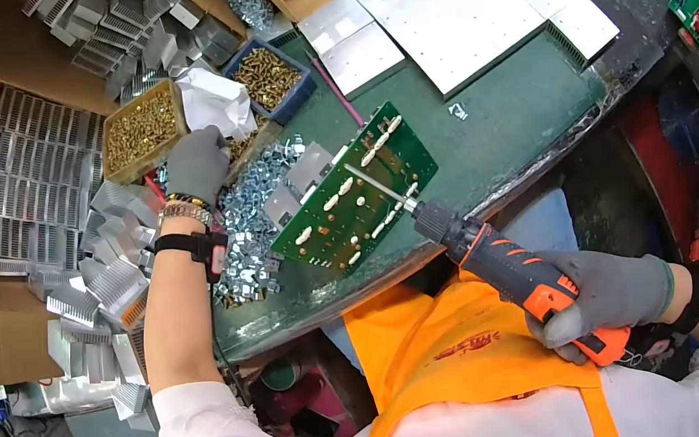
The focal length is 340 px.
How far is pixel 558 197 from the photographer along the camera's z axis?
53.2cm

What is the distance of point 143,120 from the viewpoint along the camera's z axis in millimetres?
507

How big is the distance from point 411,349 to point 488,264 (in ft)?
1.04

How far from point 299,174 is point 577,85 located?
420 mm

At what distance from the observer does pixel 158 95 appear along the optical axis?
20.07 inches

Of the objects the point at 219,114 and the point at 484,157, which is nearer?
the point at 484,157

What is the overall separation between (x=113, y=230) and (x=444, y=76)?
1.896 feet

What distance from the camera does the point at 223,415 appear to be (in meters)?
0.26

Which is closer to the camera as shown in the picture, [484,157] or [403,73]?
[484,157]

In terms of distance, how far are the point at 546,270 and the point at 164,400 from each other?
1.164ft

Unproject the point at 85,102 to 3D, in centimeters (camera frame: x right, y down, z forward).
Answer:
(-50.3, -21.3, 48.4)

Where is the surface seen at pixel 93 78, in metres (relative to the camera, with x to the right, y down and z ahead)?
(-0.503, -0.269, 0.496)

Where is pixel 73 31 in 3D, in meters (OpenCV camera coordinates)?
(-0.485, -0.325, 0.391)

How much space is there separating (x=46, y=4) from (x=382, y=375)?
35.21 inches

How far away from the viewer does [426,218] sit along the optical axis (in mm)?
272

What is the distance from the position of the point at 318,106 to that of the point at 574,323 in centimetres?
44.7

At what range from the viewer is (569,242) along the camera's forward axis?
50.7cm

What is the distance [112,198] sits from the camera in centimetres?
51.2

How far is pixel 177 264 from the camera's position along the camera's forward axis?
0.35 metres

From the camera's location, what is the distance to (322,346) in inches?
35.49
